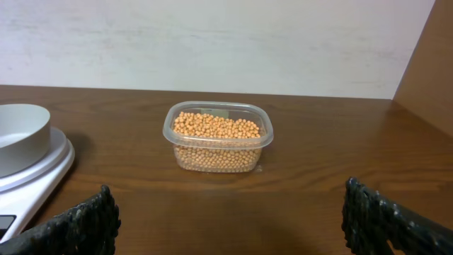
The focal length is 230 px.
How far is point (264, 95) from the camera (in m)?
0.62
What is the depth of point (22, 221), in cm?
24.1
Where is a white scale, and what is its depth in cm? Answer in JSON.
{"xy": [27, 186], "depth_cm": 27.3}
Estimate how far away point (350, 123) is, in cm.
52.6
